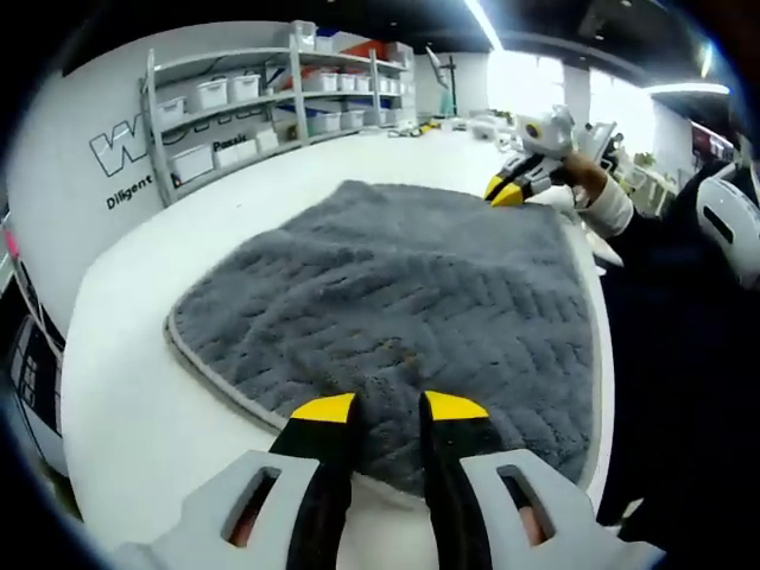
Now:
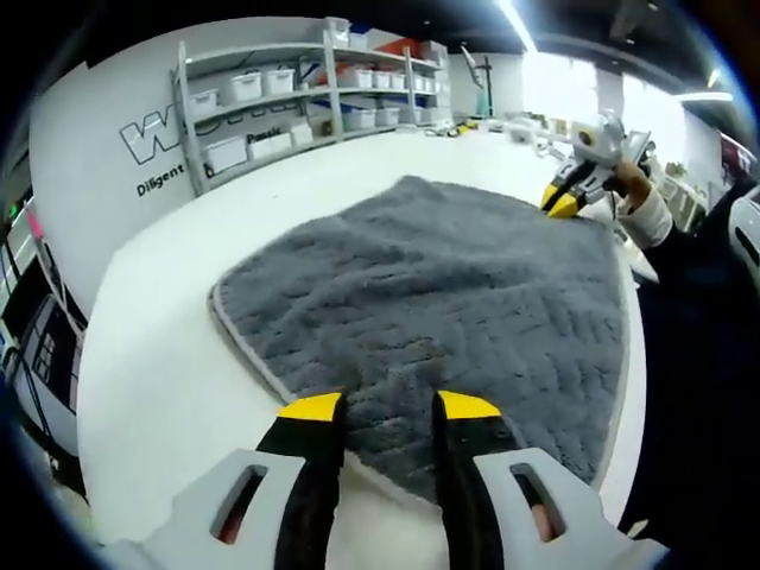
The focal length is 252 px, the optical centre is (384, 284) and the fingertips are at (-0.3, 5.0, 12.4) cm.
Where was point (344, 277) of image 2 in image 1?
[298, 288]
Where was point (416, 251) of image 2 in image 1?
[365, 250]
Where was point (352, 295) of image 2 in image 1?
[309, 305]
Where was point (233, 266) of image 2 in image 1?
[185, 292]
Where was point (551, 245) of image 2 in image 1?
[501, 233]
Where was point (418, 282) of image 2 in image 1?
[374, 279]
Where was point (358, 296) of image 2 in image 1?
[316, 305]
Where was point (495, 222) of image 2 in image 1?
[439, 218]
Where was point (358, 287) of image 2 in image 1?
[314, 296]
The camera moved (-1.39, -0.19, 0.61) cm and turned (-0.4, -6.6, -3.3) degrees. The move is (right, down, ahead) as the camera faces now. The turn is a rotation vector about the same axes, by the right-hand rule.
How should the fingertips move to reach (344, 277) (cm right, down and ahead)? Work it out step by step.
Same point in image 1: (298, 288)
Lens distortion: too large to triangulate
Depth by eye ≈ 19.5 cm
Right of the camera = (x - centre x) · depth / focal length = (344 - 384) · 19.5 / 252 = -3.1 cm
Down from the camera = (y - centre y) · depth / focal length = (277 - 284) · 19.5 / 252 = -0.5 cm
Offset = (right, down, depth) - fingertips = (-3.1, -0.5, 19.5) - (-0.3, 5.0, 12.4) = (-2.8, -5.5, 7.1) cm
Would closing now pinch that exact spot? no
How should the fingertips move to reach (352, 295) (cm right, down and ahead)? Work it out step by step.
Same point in image 1: (309, 305)
Lens distortion: too large to triangulate
Depth by eye ≈ 17.8 cm
Right of the camera = (x - centre x) · depth / focal length = (352 - 384) · 17.8 / 252 = -2.3 cm
Down from the camera = (y - centre y) · depth / focal length = (295 - 284) · 17.8 / 252 = 0.8 cm
Offset = (right, down, depth) - fingertips = (-2.3, 0.8, 17.8) - (-0.3, 5.0, 12.4) = (-2.0, -4.2, 5.4) cm
Would closing now pinch that exact spot? no
